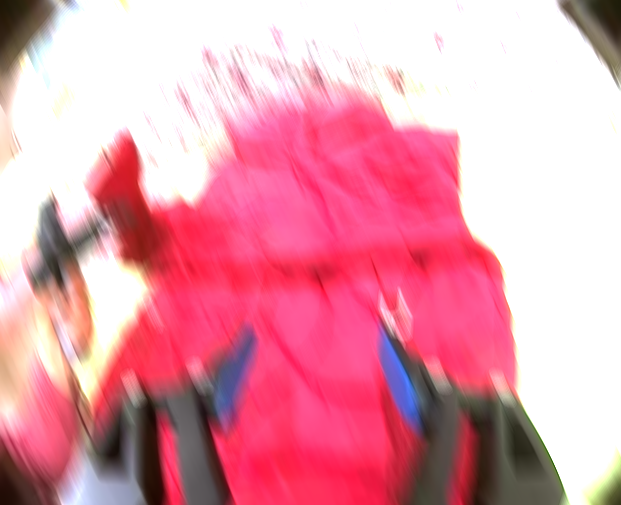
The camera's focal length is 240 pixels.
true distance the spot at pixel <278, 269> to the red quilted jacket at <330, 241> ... 6cm
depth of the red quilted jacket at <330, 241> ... 22cm
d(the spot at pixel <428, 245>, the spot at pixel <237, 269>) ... 19cm
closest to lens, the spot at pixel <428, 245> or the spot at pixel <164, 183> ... the spot at pixel <428, 245>
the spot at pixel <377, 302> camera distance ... 18cm
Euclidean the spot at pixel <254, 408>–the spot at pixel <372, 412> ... 9cm
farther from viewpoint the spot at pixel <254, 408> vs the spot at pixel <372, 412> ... the spot at pixel <254, 408>
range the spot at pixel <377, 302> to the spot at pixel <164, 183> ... 69cm
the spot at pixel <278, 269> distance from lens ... 23cm
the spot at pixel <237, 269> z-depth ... 25cm
